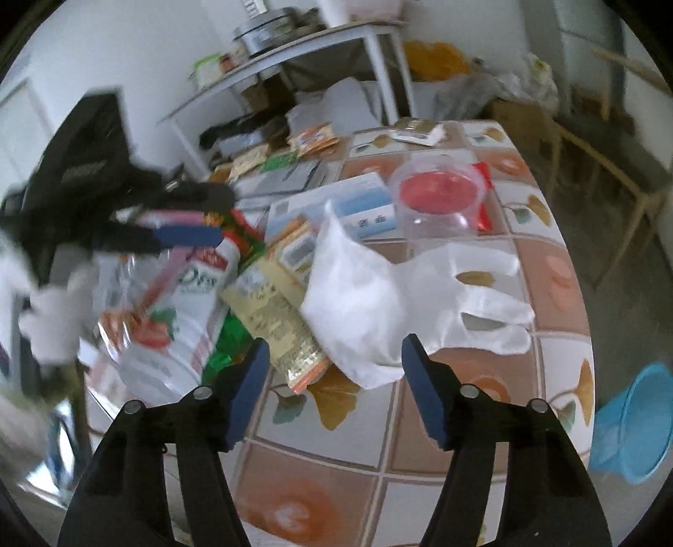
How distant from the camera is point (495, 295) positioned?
0.502 feet

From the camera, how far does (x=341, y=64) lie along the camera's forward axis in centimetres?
131.4

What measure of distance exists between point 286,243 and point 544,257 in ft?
0.743

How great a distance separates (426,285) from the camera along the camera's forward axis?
0.175m

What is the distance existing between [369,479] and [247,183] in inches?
16.14

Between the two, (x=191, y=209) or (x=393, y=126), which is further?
(x=393, y=126)

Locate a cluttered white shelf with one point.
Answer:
(295, 51)

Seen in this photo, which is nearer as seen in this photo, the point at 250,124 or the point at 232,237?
the point at 232,237

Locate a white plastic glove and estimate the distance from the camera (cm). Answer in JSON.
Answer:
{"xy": [379, 295], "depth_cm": 17.1}

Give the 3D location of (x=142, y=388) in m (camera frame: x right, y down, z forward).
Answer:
(-0.136, 0.078, 0.133)

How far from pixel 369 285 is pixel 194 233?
0.142m

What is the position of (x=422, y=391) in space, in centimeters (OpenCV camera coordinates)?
(3.3, 4.2, 8.5)

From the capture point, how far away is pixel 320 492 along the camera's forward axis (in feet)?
0.401

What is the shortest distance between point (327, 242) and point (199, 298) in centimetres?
11.1

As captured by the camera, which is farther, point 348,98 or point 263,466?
point 348,98

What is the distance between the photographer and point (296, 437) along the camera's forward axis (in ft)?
0.501

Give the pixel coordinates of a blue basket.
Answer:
(631,425)

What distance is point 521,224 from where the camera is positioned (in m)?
0.203

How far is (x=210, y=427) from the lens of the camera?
61 mm

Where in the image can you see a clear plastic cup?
[438,198]

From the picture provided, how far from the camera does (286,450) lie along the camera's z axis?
14.7 centimetres

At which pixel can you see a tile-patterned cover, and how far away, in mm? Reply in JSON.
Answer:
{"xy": [337, 484], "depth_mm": 124}
